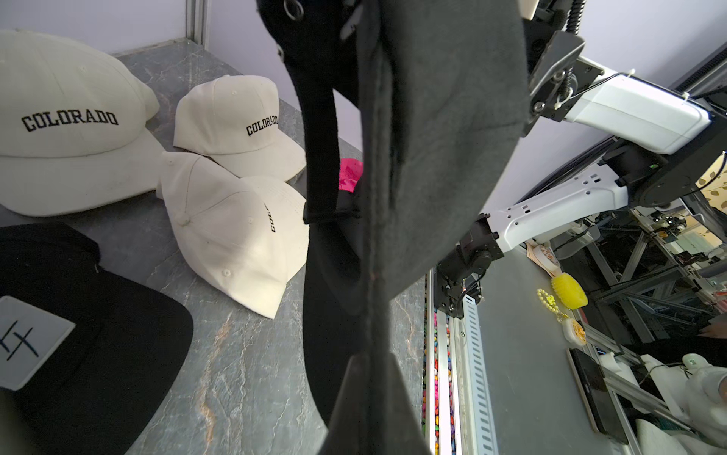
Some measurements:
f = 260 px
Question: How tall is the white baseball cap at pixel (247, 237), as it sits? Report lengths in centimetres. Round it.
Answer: about 9cm

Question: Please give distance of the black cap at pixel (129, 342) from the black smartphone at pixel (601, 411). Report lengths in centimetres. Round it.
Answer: about 84cm

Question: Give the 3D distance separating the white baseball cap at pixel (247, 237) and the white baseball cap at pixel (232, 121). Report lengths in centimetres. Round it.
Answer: about 24cm

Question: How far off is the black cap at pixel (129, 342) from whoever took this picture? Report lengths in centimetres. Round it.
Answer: about 25cm

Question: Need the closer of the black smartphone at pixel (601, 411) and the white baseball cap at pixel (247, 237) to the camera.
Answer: the white baseball cap

